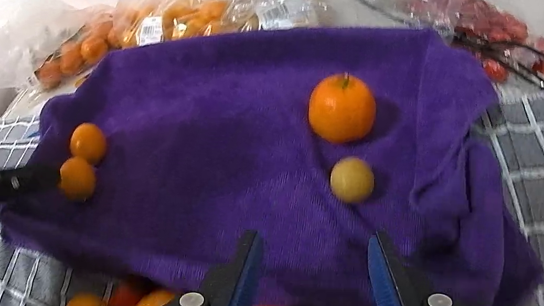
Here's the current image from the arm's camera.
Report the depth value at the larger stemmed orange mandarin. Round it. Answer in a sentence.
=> The larger stemmed orange mandarin lies at roughly 19 centimetres from the camera.
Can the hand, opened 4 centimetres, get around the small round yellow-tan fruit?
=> Yep.
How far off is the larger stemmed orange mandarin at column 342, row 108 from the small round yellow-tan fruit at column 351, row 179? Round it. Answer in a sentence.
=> The larger stemmed orange mandarin lies at a distance from the small round yellow-tan fruit of about 4 centimetres.
